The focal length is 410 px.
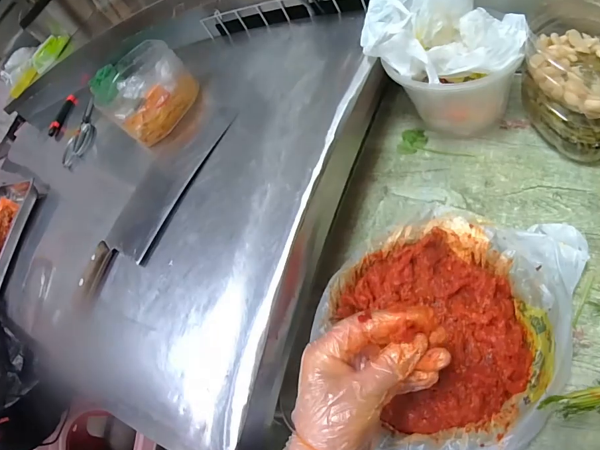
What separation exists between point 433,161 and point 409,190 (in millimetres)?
52

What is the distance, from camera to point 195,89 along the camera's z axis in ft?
1.97

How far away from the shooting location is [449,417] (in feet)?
0.95

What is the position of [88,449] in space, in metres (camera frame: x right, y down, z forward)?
(-0.847, 0.725, 1.191)

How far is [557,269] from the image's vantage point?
1.121ft

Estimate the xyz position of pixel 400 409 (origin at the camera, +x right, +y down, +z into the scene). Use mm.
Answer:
(81, 157, 315)

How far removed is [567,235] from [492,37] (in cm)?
24.1

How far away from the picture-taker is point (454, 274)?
36.6 cm

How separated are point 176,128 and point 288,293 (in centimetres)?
36.4

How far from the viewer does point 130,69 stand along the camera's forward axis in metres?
0.61

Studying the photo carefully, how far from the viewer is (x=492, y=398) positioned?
285 millimetres

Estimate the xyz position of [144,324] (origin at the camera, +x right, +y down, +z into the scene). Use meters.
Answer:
(-0.177, 0.098, 0.418)

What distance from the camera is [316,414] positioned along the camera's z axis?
9.44 inches

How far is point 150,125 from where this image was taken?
57.1cm

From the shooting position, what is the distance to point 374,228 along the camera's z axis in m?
0.48
